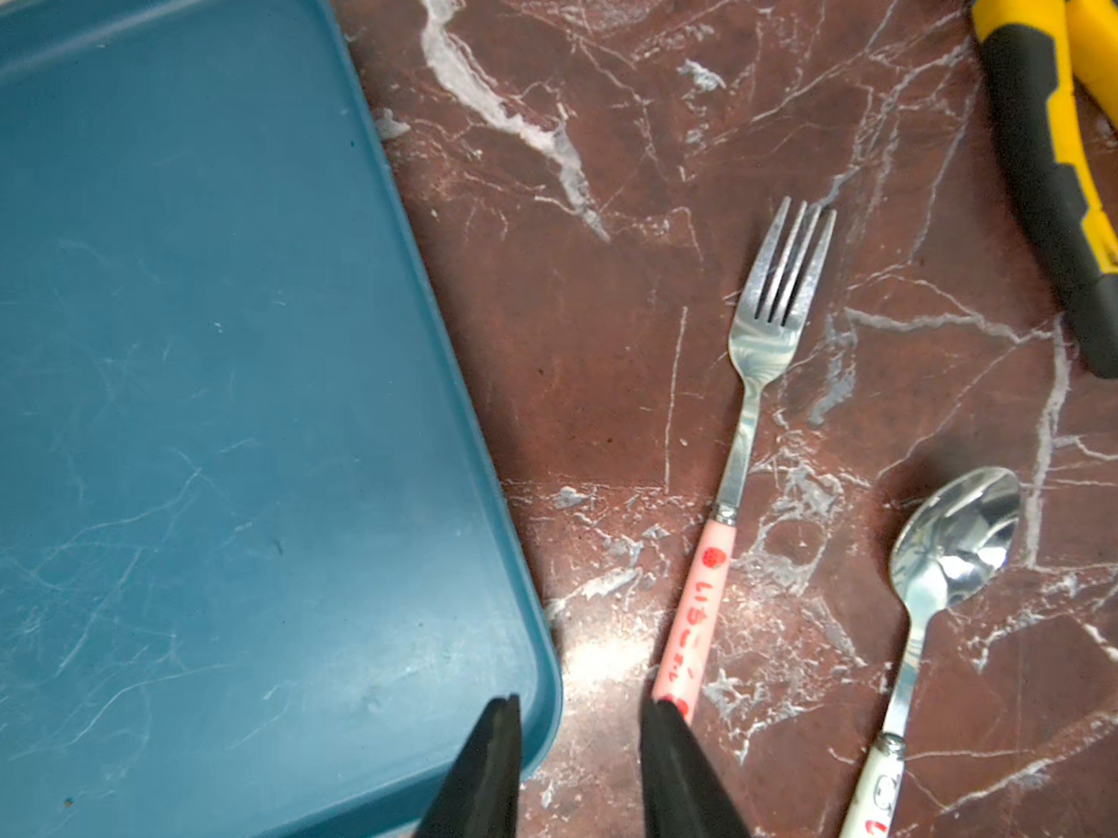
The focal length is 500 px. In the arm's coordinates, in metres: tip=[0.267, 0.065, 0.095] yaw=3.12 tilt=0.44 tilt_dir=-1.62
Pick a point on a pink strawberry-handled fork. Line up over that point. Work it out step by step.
Pink strawberry-handled fork: pixel (778, 292)
Spot straight below the gripper: (578, 586)
Offset right in the image: about 0.069 m
Offset up in the image: about 0.098 m
Image right, in the arm's axes = (cos(yaw), sin(yaw)) = (cos(3.12), sin(3.12)) = (-1.000, 0.022)
Image up, in the arm's axes = (-sin(yaw), cos(yaw)) = (-0.022, -1.000)
Move = offset right * image right + offset up * image up = 0.069 * (-1.000, 0.022) + 0.098 * (-0.022, -1.000) = (-0.071, -0.096) m
Target = tip + move = (0.267, 0.065) + (-0.071, -0.096) = (0.196, -0.031) m
Length of the move = sqrt((-0.071)^2 + (-0.096)^2) = 0.119 m
Lined up before moving (within 0.02 m)? 0.119 >= 0.02, so no
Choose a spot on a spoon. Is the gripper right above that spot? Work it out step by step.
Spoon: pixel (953, 544)
Spot straight below the gripper: (578, 586)
Offset right in the image: about 0.122 m
Offset up in the image: about 0.019 m
Image right, in the arm's axes = (cos(yaw), sin(yaw)) = (cos(3.12), sin(3.12)) = (-1.000, 0.022)
Image up, in the arm's axes = (-sin(yaw), cos(yaw)) = (-0.022, -1.000)
Move = offset right * image right + offset up * image up = 0.122 * (-1.000, 0.022) + 0.019 * (-0.022, -1.000) = (-0.122, -0.016) m
Target = tip + move = (0.267, 0.065) + (-0.122, -0.016) = (0.145, 0.049) m
Length of the move = sqrt((-0.122)^2 + (-0.016)^2) = 0.123 m
Lined up (within 0.02 m)? 0.123 >= 0.02, so no
